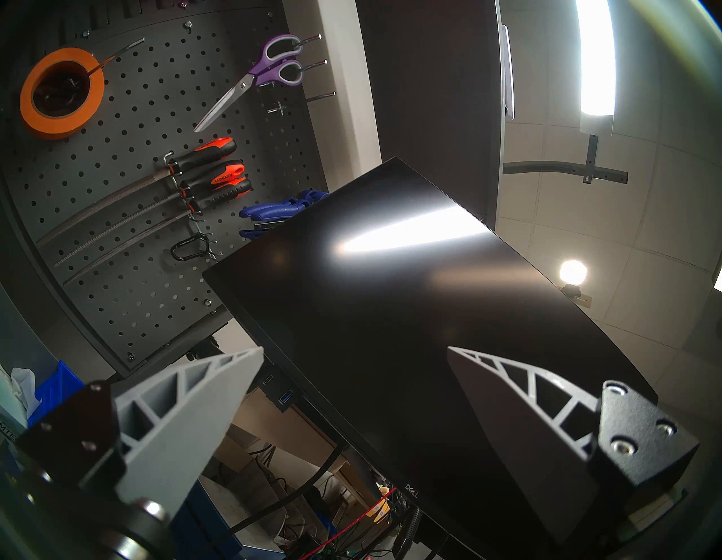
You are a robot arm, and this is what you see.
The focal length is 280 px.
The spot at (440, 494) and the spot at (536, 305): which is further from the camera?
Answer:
spot at (536, 305)
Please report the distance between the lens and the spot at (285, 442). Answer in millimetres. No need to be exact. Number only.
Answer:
563
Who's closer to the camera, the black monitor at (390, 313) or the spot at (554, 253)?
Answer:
black monitor at (390, 313)
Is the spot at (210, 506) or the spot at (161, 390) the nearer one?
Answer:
spot at (161, 390)
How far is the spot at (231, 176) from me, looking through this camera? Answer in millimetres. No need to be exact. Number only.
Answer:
415
